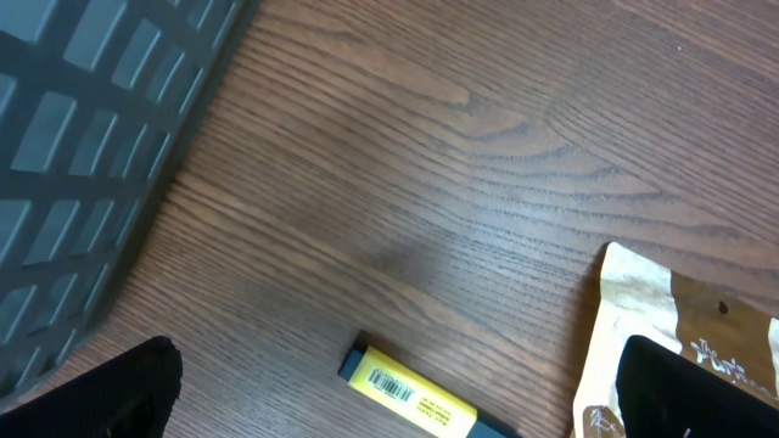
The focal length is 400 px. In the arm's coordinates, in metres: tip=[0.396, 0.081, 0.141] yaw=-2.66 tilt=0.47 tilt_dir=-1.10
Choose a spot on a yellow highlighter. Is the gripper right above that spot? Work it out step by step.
Yellow highlighter: at (374, 372)
Where the gripper would land: (387, 279)
Error right in the picture ≈ -0.007 m
Error up in the picture ≈ -0.052 m
Picture right, in the arm's axes = (cos(yaw), sin(yaw)) = (cos(-2.66), sin(-2.66)) = (-0.886, -0.463)
Picture up, in the arm's axes = (-sin(yaw), cos(yaw)) = (0.463, -0.886)
Move = error right × picture right + error up × picture up = -0.007 × (-0.886, -0.463) + (-0.052) × (0.463, -0.886) = (-0.018, 0.049) m
Goal = tip + move = (0.396, 0.081) + (-0.018, 0.049) = (0.378, 0.130) m
Distance to move = √((-0.018)² + 0.049²) = 0.052 m
Lined up (within 0.02 m)? 0.052 ≥ 0.02, so no
